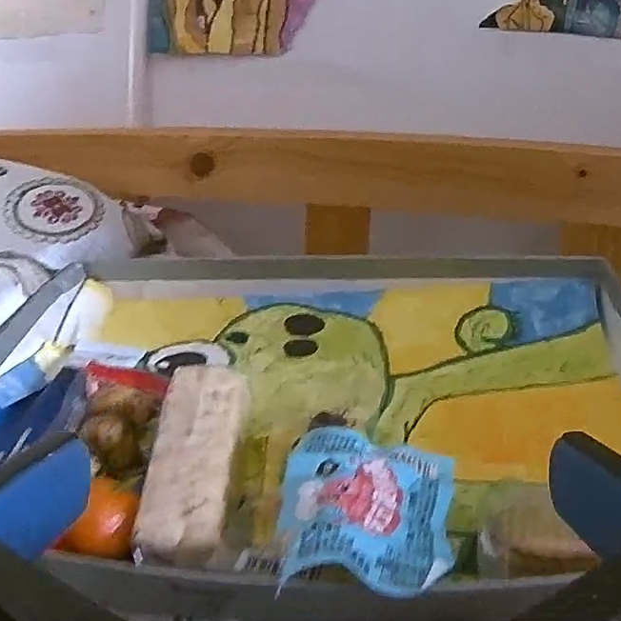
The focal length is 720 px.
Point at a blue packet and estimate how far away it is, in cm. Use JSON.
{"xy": [361, 507], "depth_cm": 23.5}
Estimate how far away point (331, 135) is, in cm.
51.1
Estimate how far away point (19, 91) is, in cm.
64.3
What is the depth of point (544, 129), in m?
0.535
